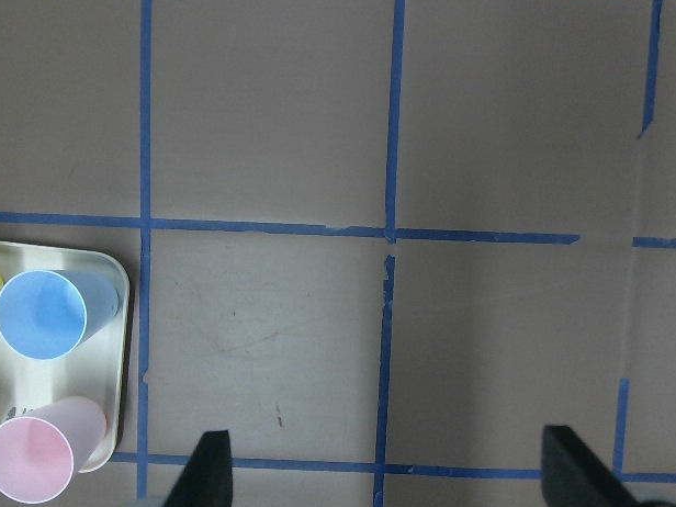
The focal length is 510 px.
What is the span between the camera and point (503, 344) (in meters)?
0.505

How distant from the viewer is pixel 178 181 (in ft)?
1.633

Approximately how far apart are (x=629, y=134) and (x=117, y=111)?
49.3 cm

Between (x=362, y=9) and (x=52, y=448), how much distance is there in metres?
0.511

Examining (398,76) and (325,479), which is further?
(325,479)

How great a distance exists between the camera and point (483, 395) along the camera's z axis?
1.671 feet

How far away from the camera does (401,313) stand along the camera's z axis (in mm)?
504

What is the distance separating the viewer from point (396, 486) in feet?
1.699

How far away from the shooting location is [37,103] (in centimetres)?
49.4

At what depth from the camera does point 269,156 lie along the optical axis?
0.494 m

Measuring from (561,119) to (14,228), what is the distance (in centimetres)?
54.3

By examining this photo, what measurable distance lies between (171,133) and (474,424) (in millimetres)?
415

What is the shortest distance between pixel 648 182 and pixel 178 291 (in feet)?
1.549

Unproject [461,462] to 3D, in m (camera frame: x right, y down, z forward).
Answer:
(0.126, 0.213, 0.515)

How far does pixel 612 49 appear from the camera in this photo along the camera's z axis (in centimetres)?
48.1

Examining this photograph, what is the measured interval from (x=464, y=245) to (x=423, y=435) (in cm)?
19.6

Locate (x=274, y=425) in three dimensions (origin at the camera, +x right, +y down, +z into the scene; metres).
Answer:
(-0.064, 0.174, 0.516)

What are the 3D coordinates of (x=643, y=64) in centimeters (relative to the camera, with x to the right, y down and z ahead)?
(29.2, -18.1, 48.2)

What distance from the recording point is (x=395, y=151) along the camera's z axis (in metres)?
0.492
